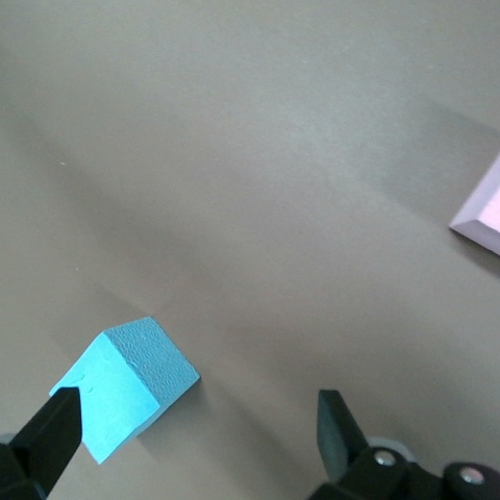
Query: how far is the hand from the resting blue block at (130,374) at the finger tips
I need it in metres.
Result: 0.10
